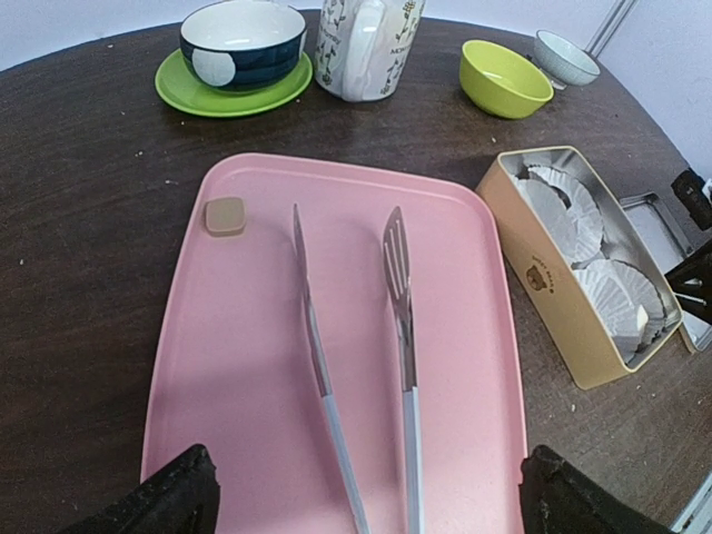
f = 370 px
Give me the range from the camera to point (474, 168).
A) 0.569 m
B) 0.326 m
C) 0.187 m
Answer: B) 0.326 m
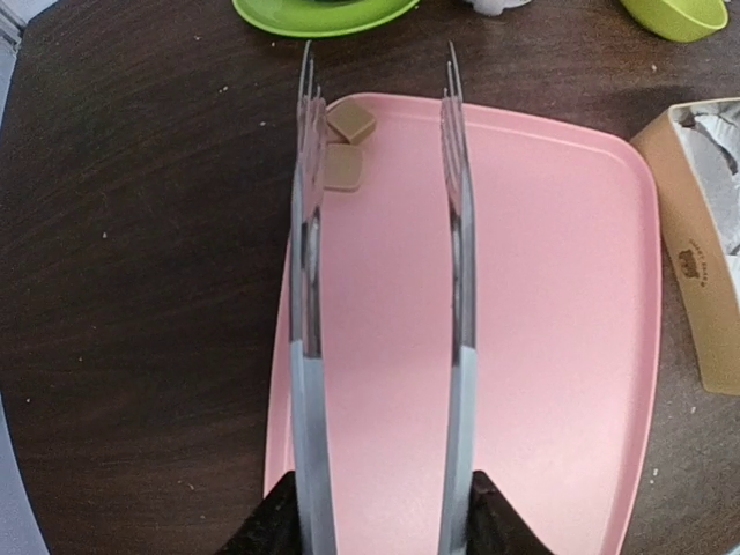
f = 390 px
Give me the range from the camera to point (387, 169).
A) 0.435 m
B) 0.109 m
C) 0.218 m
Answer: C) 0.218 m
